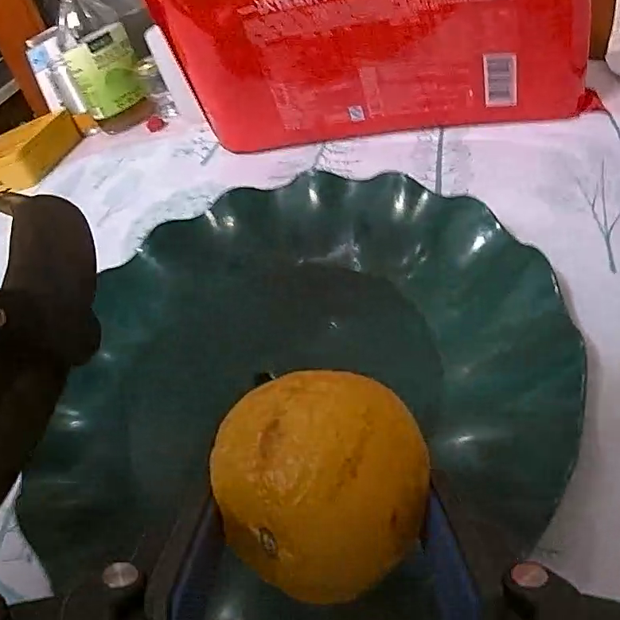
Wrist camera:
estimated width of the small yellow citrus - 5.1 centimeters
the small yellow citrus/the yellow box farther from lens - the yellow box
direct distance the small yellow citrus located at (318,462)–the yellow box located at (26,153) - 52.5 centimeters
